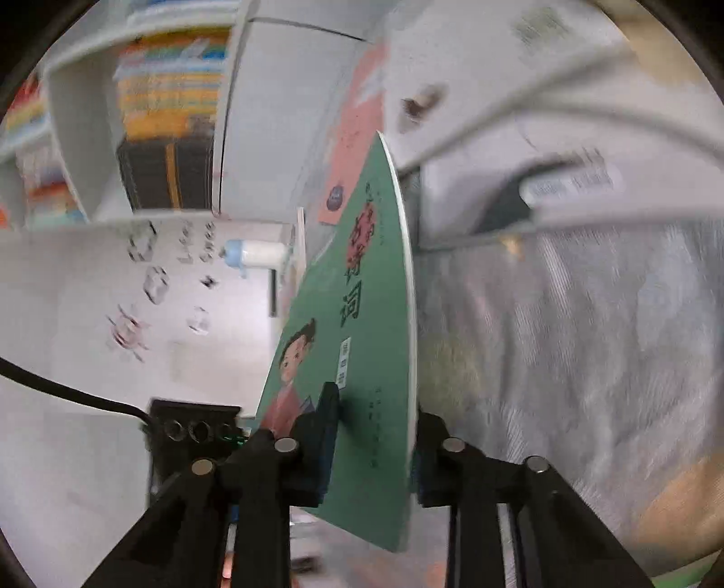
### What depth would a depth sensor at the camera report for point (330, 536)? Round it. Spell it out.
Thirty-one centimetres

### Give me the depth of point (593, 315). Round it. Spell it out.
Seven centimetres

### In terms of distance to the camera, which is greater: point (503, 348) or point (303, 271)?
Point (303, 271)

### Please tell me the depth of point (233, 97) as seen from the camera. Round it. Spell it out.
Thirty centimetres

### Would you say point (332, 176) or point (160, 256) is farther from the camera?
Point (160, 256)

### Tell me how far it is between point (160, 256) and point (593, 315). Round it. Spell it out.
Two hundred one centimetres

